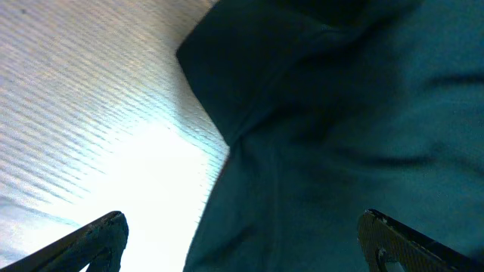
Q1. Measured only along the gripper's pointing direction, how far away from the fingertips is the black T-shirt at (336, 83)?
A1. 11.7 centimeters

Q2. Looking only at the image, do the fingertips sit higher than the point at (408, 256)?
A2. yes

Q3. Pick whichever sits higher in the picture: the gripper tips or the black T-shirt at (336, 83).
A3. the black T-shirt at (336, 83)

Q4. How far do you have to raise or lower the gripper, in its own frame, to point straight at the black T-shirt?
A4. up 2.6 centimeters

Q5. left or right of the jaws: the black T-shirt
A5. right

